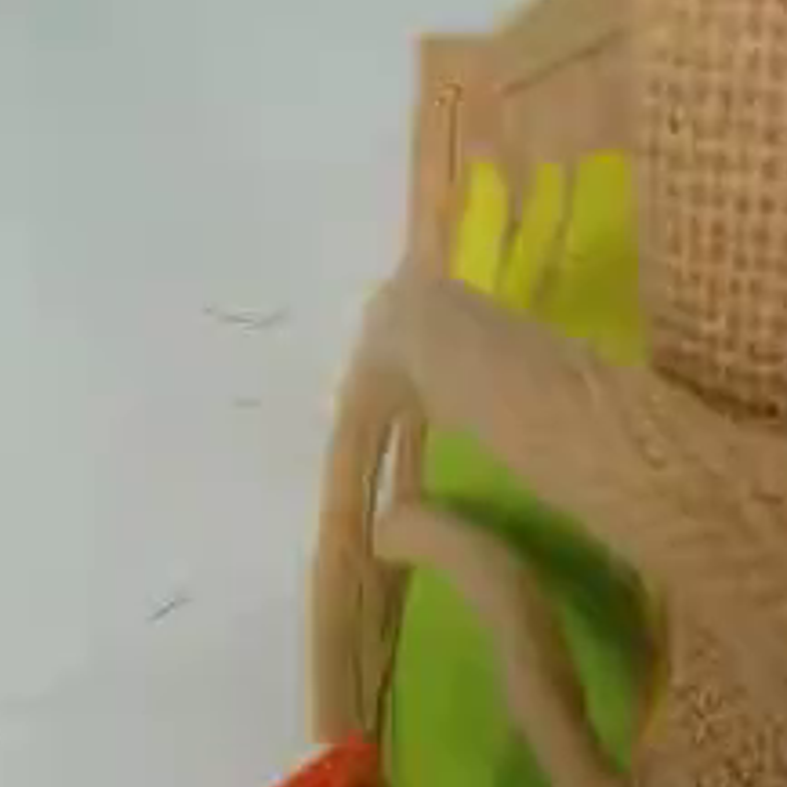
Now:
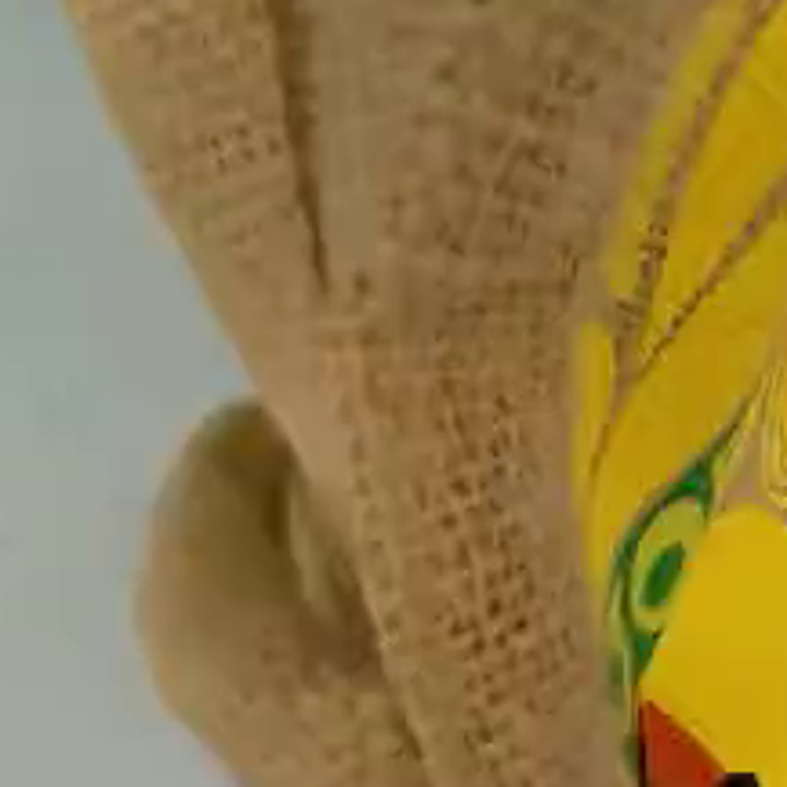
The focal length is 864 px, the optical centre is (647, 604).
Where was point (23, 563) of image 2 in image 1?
out of view
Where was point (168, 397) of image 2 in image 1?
out of view
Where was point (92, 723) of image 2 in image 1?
out of view
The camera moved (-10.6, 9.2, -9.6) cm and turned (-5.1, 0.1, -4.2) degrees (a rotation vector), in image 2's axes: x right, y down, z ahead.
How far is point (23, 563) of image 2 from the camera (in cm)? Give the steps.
Same point in image 1: out of view, so can't triangulate
Estimated depth ≈ 49.1 cm
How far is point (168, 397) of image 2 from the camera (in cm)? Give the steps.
Same point in image 1: out of view, so can't triangulate
Estimated depth ≈ 45.5 cm
